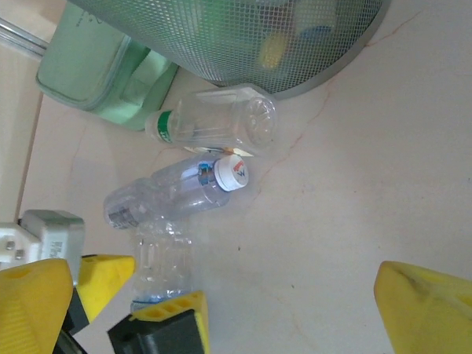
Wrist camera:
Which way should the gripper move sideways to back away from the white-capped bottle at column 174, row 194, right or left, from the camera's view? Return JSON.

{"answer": "right"}

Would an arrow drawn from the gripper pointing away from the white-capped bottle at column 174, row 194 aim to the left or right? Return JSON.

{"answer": "right"}

